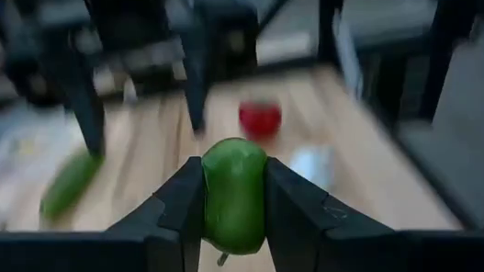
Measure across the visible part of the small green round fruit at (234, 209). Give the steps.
Actual size ≈ 3.5 cm
Opposite edges: (234, 138), (234, 254)
Size in the image = 254 - 138 = 116 px
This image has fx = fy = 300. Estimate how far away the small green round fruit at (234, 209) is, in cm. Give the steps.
Distance from the camera = focal length * actual size / size in the image = 300 * 3.5 / 116 = 9.1 cm
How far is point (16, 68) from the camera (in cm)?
20.5
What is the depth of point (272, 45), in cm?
72.9
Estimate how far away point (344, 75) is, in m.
0.548
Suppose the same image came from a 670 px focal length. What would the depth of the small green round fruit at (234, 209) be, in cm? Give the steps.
Distance from the camera = focal length * actual size / size in the image = 670 * 3.5 / 116 = 20.2 cm
